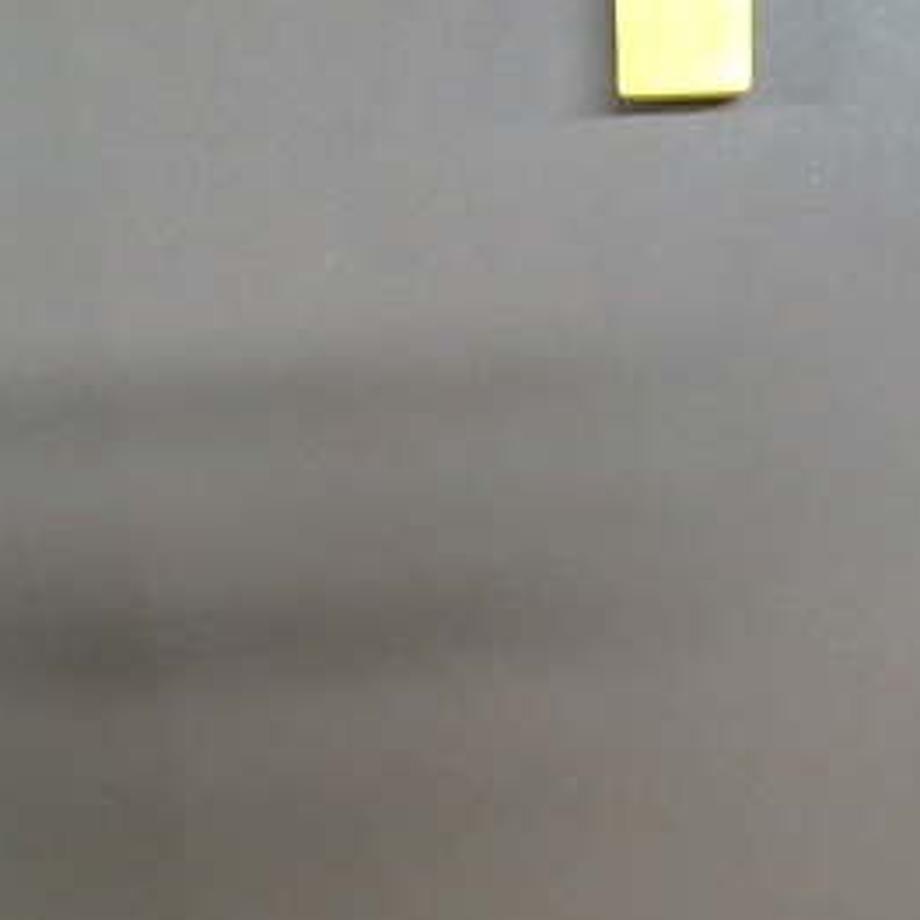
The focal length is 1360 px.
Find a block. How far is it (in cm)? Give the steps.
Position in the image: (676, 1)
Opposite edges: (617, 24), (750, 24)
Apparent size = 750 - 617 = 133 px
Physical size ≈ 4.9 cm
Distance from the camera = focal length · physical size / apparent size = 1360 · 4.9 / 133 = 50.1 cm
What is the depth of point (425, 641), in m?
0.616
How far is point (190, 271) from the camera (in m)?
0.580
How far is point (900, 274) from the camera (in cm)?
56.0
